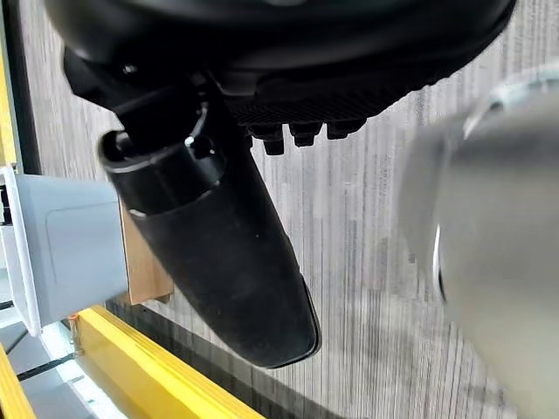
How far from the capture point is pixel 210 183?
0.067 metres

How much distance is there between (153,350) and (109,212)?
0.555 meters

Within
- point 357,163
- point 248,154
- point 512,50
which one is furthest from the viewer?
point 357,163

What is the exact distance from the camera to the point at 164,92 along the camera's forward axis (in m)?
0.059

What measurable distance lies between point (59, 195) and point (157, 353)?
65.7cm

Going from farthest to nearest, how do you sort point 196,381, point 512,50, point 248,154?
point 196,381, point 512,50, point 248,154

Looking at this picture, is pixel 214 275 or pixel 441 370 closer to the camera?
pixel 214 275

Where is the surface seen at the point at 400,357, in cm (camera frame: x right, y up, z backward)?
(28.8, -32.8, -61.5)

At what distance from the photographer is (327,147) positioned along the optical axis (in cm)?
67.6

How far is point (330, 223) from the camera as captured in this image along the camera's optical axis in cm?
69.2

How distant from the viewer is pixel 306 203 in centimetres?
73.2

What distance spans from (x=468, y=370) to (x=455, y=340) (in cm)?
6.3

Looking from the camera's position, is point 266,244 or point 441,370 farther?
point 441,370

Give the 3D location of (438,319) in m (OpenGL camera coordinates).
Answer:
(0.342, -0.219, -0.561)

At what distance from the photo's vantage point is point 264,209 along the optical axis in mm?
82

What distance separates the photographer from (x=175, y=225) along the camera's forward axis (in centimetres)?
7.0

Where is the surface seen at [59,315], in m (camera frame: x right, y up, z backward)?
(-0.722, -0.331, -0.888)

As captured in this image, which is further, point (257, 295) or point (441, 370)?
point (441, 370)

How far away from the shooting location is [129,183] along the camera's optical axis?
6.4 centimetres

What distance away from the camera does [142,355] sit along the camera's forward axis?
101.7 centimetres

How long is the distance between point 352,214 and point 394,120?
0.743 ft

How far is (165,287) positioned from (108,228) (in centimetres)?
35.9

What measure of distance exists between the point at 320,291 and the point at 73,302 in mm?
846
